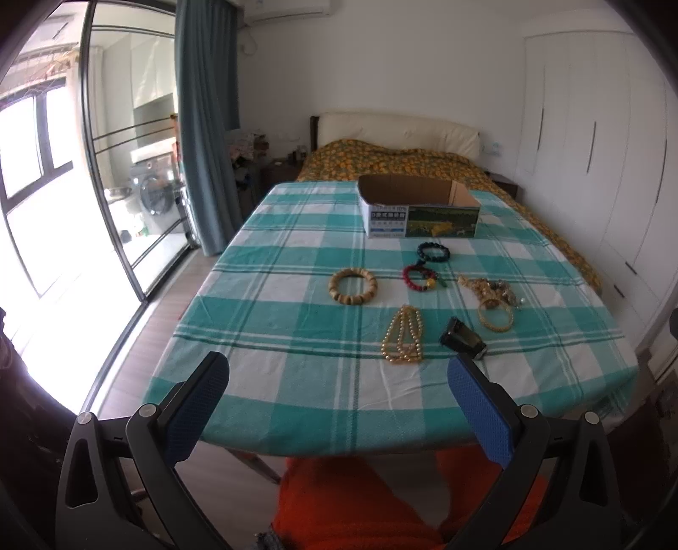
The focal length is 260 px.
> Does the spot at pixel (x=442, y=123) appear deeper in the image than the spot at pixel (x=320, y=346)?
Yes.
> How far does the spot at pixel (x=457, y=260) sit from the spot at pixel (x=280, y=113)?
257.3cm.
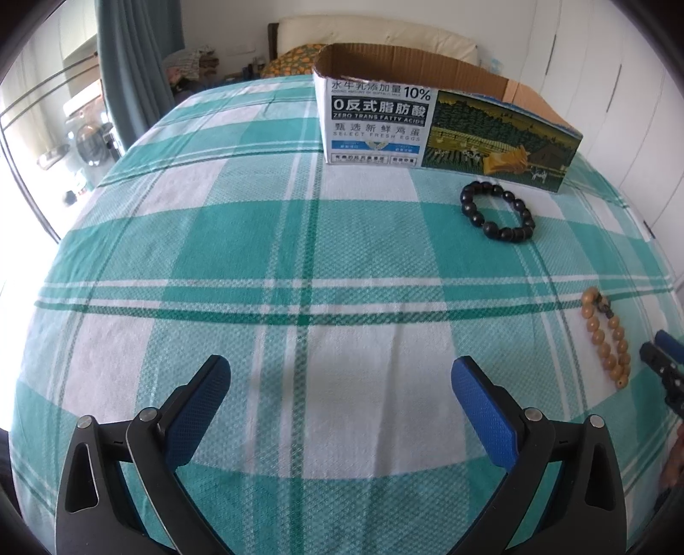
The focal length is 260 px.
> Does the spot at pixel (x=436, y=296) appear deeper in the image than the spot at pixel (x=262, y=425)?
Yes.
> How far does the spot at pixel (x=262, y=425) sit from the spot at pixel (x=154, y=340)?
8.0cm.
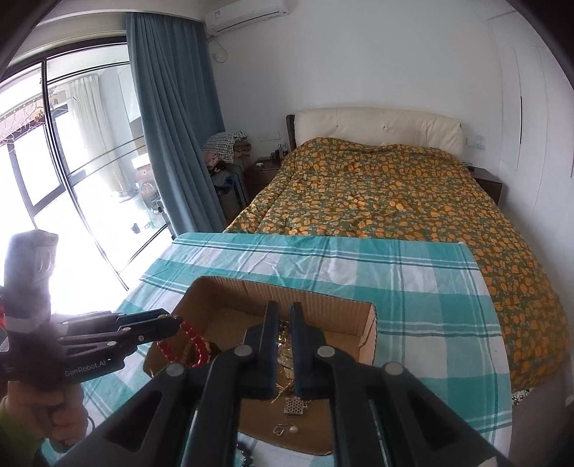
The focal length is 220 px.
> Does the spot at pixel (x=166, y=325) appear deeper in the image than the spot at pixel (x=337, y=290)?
No.
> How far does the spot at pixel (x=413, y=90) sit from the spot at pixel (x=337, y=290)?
214.7cm.
